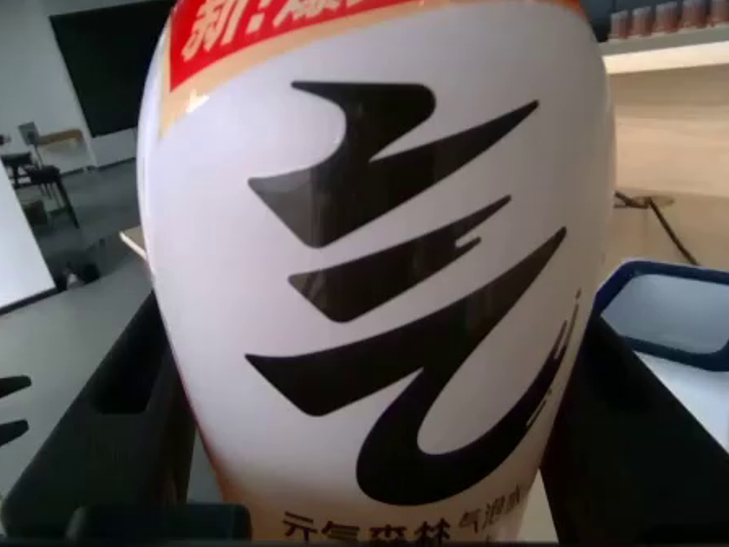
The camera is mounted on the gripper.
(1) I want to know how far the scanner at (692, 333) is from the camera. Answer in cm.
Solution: about 30.3 cm
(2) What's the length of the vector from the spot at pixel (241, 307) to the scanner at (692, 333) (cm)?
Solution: about 30.7 cm
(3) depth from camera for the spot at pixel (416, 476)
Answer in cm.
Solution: about 7.4 cm
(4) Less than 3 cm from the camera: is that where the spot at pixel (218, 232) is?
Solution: no
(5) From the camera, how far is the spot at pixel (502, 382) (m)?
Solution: about 0.071 m
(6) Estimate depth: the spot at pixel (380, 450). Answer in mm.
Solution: about 71 mm
